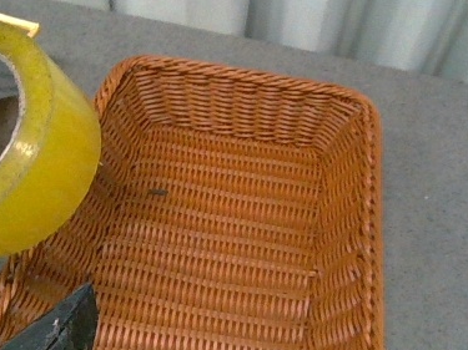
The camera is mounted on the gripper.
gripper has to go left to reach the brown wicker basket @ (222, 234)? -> Yes.
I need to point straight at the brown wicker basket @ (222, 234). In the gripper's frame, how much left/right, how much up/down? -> Left by 3.3 centimeters and down by 16.7 centimeters.
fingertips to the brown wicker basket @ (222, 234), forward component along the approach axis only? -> About 25.4 centimeters.
